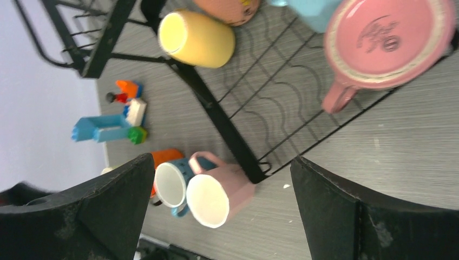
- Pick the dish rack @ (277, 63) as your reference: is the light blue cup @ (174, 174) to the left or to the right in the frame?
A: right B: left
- B
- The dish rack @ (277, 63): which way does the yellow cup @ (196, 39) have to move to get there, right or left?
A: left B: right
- B
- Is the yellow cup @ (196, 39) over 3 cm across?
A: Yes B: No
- A
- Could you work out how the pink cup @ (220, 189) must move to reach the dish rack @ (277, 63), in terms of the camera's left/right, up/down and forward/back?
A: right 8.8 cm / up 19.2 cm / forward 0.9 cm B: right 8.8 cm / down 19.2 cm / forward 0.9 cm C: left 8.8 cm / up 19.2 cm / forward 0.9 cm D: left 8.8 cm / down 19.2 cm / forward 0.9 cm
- A
